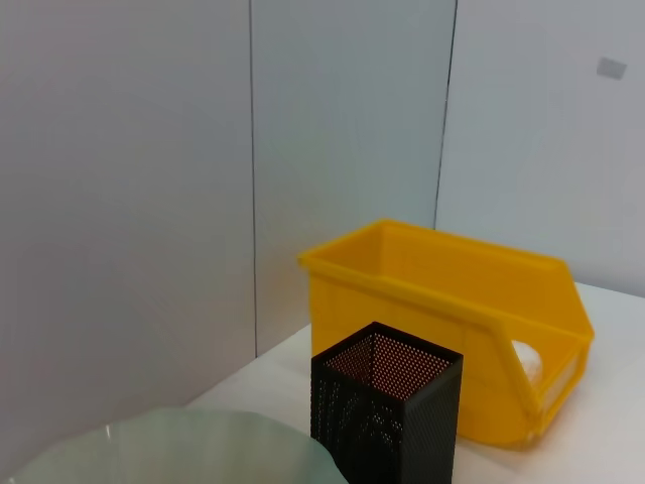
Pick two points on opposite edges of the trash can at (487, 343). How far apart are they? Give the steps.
True size ≈ 24.3 cm
Edge pixels: (309, 302), (585, 366)
Apparent size = √((585 - 309)² + (366 - 302)²) = 283 px
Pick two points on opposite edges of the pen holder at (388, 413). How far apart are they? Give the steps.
True size ≈ 9.6 cm
Edge pixels: (311, 400), (458, 406)
Apparent size = √((458 - 311)² + (406 - 400)²) = 147 px
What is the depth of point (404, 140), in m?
0.769
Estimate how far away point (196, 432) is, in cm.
42.5
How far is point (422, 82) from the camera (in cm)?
77.3
